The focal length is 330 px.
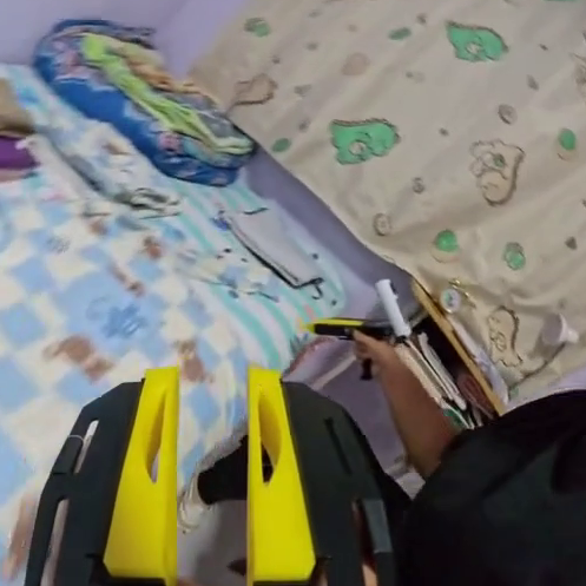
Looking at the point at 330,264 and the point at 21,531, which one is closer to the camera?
the point at 21,531

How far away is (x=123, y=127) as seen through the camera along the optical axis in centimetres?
106.1

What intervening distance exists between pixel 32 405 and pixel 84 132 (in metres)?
0.841

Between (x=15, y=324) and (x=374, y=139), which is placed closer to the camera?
(x=15, y=324)

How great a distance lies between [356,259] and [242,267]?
0.681m

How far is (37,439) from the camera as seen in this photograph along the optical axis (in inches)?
11.12

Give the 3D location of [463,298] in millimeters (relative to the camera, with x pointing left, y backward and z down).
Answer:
(-705, -1308, -4)

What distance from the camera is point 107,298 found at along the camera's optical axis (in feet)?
1.782

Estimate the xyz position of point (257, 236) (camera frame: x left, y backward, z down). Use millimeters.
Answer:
(130, -1278, -219)

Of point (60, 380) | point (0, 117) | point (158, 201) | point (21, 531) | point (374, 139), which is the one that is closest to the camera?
point (21, 531)

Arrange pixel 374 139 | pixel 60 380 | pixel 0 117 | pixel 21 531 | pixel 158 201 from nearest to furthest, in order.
1. pixel 21 531
2. pixel 60 380
3. pixel 0 117
4. pixel 158 201
5. pixel 374 139

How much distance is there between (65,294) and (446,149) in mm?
1449

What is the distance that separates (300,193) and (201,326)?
3.536ft

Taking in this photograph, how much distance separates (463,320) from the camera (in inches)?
50.79

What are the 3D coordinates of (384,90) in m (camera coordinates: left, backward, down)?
(-0.424, -1.316, -0.876)

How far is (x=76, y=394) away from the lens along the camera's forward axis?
36.7 centimetres

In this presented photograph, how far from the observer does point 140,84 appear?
114.9 centimetres

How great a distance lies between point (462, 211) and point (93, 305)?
139.3 cm

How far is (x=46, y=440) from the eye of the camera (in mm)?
290

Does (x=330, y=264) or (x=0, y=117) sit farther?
(x=330, y=264)

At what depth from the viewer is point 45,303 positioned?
0.431 m

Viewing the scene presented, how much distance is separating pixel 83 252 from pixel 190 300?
25.8 centimetres

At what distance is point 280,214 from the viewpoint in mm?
1644
